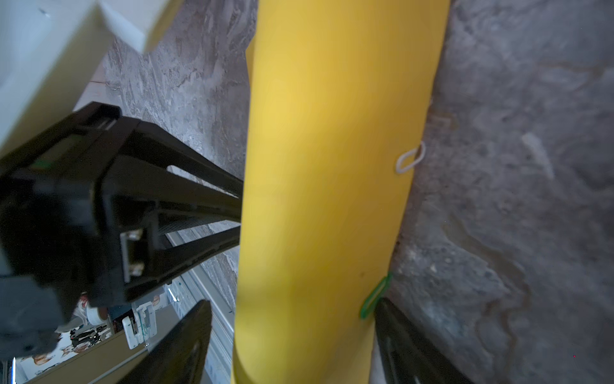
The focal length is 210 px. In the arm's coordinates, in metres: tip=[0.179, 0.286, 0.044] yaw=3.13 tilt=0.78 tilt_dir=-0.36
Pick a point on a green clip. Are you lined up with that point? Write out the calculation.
Green clip: pixel (375, 296)
Where the gripper would land, going straight down: (337, 276)
Offset right in the image ≈ 0.026 m
Offset up in the image ≈ 0.009 m, ignoring height (the point only appears below the landing spot because of the viewpoint)
Image right, in the arm's axes = (cos(yaw), sin(yaw)) = (cos(3.13), sin(3.13)) = (-1.000, 0.012)
Image up, in the arm's axes = (-sin(yaw), cos(yaw)) = (-0.012, -1.000)
Move = offset right * image right + offset up * image up = 0.026 * (-1.000, 0.012) + 0.009 * (-0.012, -1.000) = (-0.026, -0.009) m
Target = tip + move = (0.179, 0.286) + (-0.026, -0.009) = (0.153, 0.277) m
Length of the move = sqrt((-0.026)^2 + (-0.009)^2) = 0.028 m
Lined up (within 0.02 m)? 0.028 >= 0.02, so no
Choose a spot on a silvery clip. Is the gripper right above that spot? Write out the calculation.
Silvery clip: pixel (410, 161)
Where the gripper would land, going straight down: (337, 276)
Offset right in the image ≈ 0.032 m
Offset up in the image ≈ 0.063 m
Image right, in the arm's axes = (cos(yaw), sin(yaw)) = (cos(3.13), sin(3.13)) = (-1.000, 0.012)
Image up, in the arm's axes = (-sin(yaw), cos(yaw)) = (-0.012, -1.000)
Move = offset right * image right + offset up * image up = 0.032 * (-1.000, 0.012) + 0.063 * (-0.012, -1.000) = (-0.033, -0.063) m
Target = tip + move = (0.179, 0.286) + (-0.033, -0.063) = (0.146, 0.223) m
Length of the move = sqrt((-0.033)^2 + (-0.063)^2) = 0.071 m
Lined up (within 0.02 m)? 0.071 >= 0.02, so no
